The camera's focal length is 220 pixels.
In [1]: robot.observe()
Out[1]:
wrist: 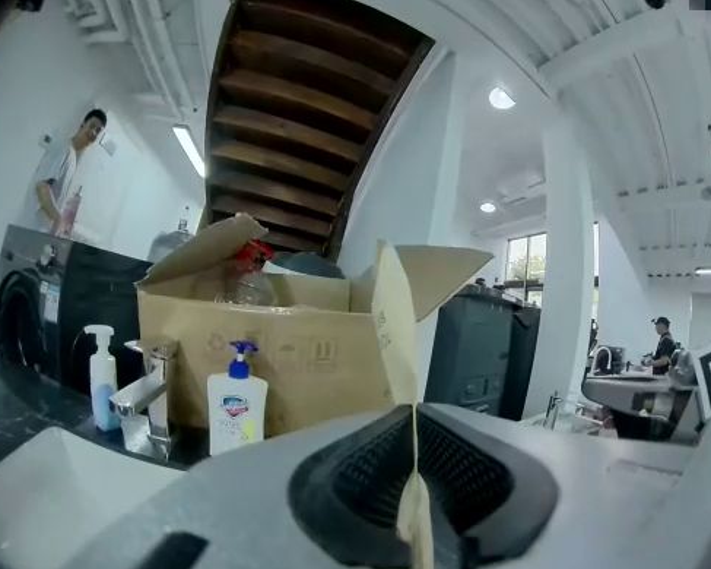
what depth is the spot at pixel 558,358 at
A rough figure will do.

31 inches.

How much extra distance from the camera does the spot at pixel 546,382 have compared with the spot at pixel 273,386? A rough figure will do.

17 inches.

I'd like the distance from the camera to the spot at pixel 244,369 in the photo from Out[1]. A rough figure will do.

12 inches.

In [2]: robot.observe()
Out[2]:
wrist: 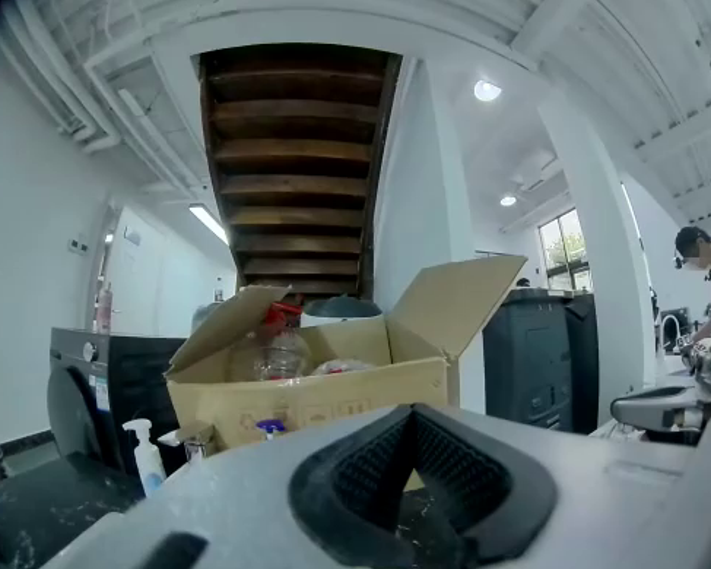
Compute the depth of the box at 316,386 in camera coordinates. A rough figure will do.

13 inches.

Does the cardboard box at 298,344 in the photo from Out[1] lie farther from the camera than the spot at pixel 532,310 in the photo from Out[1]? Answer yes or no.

No.

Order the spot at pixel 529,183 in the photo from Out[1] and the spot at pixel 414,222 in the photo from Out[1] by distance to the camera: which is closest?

The spot at pixel 414,222 in the photo from Out[1].

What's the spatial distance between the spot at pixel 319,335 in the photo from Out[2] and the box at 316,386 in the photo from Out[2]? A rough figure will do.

22 inches.

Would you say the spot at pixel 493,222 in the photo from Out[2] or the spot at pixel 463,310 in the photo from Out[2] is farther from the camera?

The spot at pixel 493,222 in the photo from Out[2].

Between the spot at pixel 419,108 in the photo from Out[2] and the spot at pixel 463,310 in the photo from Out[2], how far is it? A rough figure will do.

46 inches.

